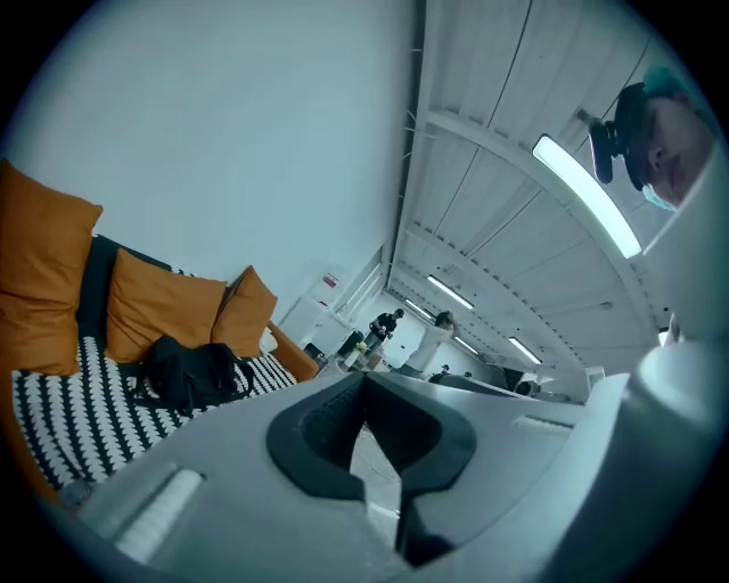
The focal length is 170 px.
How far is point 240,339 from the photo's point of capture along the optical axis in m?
0.87

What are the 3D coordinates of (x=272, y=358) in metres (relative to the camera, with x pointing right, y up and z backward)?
(-0.666, -0.509, -1.112)

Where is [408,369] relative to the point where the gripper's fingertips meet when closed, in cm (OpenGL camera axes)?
(54.9, -97.8, -191.0)

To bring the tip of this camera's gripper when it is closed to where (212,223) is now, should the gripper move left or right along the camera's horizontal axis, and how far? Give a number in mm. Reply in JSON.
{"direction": "left", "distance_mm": 707}

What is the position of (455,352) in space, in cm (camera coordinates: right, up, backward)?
(313.1, -222.0, -532.8)

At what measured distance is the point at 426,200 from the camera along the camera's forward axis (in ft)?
7.57

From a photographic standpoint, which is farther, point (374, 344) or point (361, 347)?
point (374, 344)

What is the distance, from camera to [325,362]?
7.189 ft

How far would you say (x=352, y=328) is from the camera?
2.74 metres

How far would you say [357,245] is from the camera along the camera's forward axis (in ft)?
7.30

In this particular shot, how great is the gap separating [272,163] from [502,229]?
8.109ft

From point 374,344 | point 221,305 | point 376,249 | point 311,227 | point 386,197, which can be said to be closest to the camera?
point 221,305

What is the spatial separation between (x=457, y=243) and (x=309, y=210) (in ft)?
8.10

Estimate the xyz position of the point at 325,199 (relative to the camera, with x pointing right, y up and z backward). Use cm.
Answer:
(-29.7, 67.2, -119.7)

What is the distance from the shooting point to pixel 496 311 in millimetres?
3422

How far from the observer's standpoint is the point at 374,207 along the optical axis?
1.96 m

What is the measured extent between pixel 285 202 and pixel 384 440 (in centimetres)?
113.7

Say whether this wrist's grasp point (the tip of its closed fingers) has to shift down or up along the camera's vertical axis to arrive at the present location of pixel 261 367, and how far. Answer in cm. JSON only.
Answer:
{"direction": "down", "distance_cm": 44.2}

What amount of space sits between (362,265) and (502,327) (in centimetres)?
402.8

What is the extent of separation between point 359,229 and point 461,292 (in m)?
3.17

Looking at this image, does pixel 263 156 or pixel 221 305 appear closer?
pixel 263 156

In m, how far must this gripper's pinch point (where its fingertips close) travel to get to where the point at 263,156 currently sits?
0.97

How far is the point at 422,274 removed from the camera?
4.58m

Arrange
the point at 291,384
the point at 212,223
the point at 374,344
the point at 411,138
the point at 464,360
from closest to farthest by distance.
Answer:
the point at 212,223
the point at 291,384
the point at 411,138
the point at 374,344
the point at 464,360

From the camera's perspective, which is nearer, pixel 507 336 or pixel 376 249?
pixel 376 249

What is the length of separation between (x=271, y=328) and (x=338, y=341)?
5.014ft

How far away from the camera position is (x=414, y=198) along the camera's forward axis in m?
2.29
